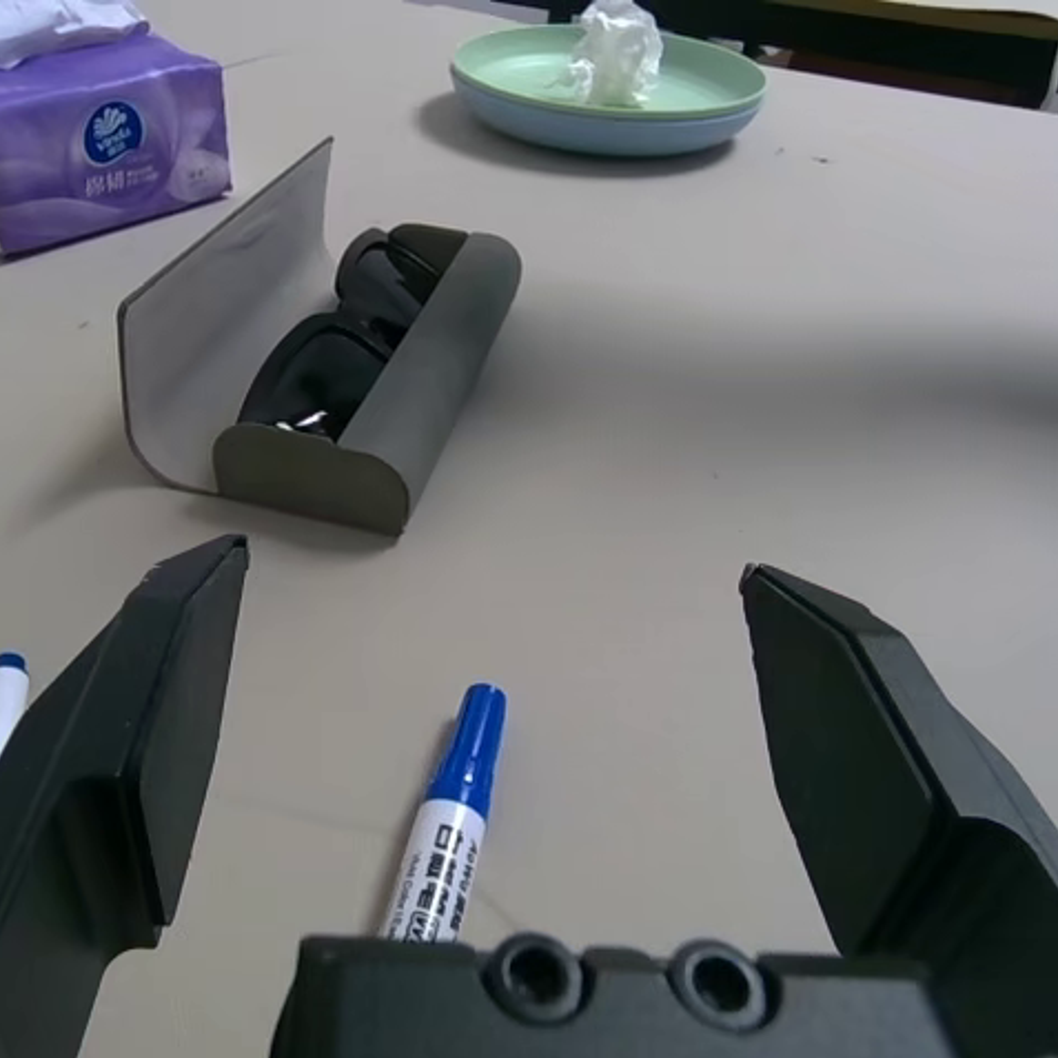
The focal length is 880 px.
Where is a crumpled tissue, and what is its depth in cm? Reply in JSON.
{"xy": [617, 45], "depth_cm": 52.4}
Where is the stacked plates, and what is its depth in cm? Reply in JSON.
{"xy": [597, 131], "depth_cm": 47.9}
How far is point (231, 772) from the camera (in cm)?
19.4
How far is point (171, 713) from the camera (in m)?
0.091
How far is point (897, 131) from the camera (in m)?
0.560
